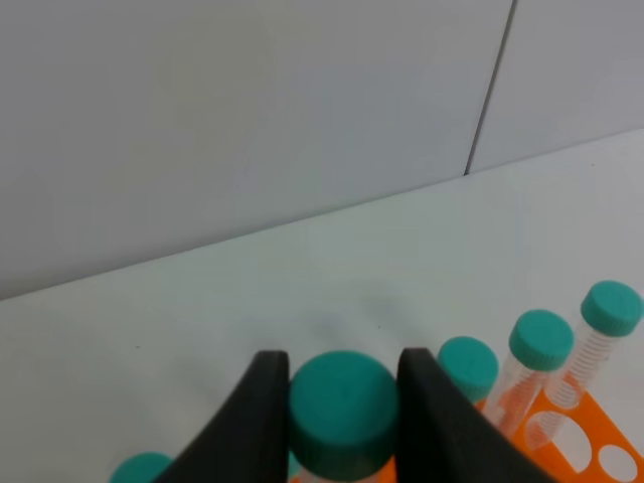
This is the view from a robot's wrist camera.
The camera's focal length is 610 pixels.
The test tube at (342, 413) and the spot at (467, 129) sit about 39 centimeters from each other.
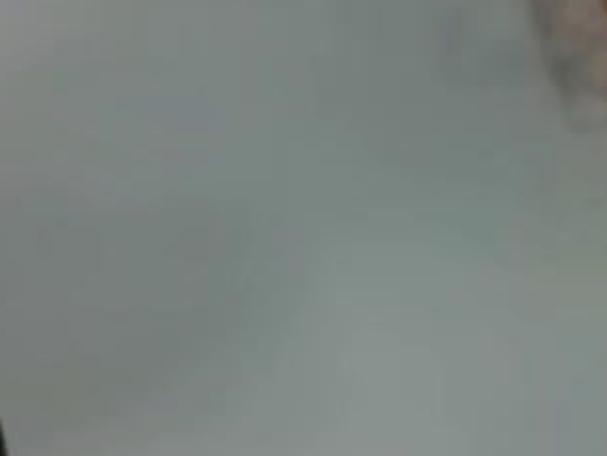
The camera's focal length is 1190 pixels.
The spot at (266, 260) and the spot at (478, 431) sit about 10 centimeters from each other.
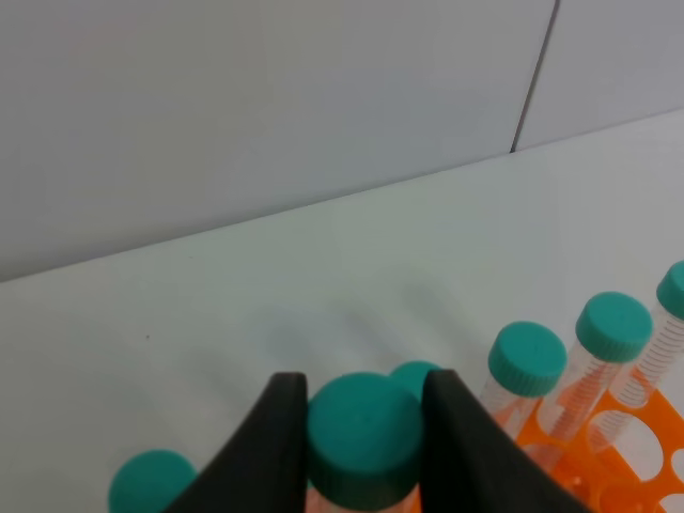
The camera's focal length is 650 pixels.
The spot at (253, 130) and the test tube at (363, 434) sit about 28 centimeters from each other.
